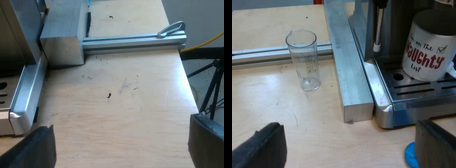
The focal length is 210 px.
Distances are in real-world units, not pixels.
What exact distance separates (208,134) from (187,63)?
1.559 metres

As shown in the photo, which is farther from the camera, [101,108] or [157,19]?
[157,19]

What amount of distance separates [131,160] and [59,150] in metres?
0.120

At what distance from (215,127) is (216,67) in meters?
0.930

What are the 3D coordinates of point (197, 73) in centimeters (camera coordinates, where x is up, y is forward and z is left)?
(7.1, 103.2, -39.5)

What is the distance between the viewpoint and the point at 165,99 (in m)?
0.414

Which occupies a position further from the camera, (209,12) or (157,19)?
(209,12)

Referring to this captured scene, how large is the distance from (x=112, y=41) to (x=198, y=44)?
1.122 meters

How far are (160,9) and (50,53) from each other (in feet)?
1.171

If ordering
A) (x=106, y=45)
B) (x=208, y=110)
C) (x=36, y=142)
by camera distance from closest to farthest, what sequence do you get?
1. (x=36, y=142)
2. (x=106, y=45)
3. (x=208, y=110)

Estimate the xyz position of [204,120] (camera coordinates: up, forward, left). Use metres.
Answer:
(-0.015, 0.098, -0.041)

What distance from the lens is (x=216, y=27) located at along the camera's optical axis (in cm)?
136.4

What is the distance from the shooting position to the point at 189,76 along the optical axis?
3.565 feet

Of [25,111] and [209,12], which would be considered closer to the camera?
[25,111]

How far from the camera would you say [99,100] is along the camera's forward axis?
1.388 feet

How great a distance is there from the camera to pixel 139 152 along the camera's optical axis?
346 millimetres

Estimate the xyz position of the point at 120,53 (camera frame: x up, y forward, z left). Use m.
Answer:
(0.083, 0.513, -0.013)

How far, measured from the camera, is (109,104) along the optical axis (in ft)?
1.357

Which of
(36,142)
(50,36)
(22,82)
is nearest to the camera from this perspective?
(36,142)

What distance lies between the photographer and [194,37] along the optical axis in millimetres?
1414

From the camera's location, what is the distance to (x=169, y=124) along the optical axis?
0.376 m

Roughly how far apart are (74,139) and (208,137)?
30.8cm

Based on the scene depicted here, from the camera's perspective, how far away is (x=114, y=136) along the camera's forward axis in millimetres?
368
